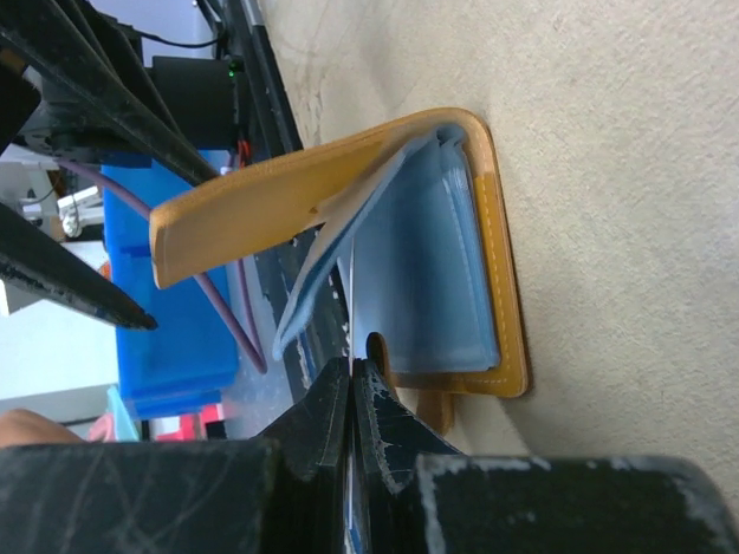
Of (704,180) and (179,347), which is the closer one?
(704,180)

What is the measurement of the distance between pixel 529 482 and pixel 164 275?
14.8 centimetres

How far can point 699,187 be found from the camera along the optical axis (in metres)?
0.087

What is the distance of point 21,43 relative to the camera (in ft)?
0.370

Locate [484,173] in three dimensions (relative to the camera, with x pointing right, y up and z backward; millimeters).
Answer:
(30, 27, -135)

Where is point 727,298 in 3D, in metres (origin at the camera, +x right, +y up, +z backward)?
(0.059, -0.003, -0.084)

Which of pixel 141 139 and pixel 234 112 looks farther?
pixel 234 112

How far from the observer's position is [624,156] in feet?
0.327

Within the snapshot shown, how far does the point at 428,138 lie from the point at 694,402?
0.302 ft

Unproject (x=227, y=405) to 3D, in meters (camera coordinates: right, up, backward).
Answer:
(-0.177, -0.160, -0.632)

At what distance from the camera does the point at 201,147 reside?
1.183 ft

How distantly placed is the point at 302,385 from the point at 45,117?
21.2cm

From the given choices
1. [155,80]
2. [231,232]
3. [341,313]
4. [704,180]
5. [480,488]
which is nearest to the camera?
[480,488]

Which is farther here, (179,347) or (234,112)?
(179,347)

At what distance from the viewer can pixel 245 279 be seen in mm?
447

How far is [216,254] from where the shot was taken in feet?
0.522

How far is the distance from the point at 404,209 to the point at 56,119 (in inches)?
9.15

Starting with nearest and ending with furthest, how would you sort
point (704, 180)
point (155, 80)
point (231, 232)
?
point (704, 180)
point (231, 232)
point (155, 80)

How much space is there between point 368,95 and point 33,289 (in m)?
0.137

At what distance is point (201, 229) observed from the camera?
0.477 feet

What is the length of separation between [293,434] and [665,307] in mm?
71

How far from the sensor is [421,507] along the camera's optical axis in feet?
0.107

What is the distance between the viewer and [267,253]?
35.7 centimetres
